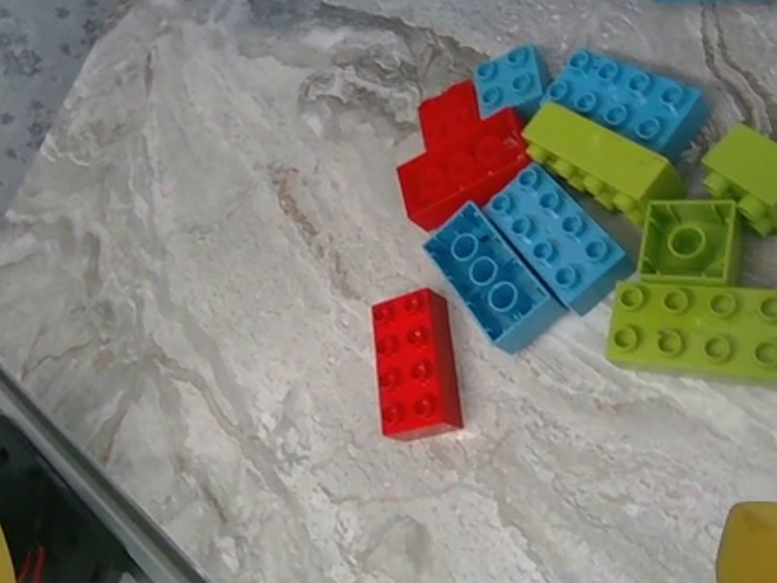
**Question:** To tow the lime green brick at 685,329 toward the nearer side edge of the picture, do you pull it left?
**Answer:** no

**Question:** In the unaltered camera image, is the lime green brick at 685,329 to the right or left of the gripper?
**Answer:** right

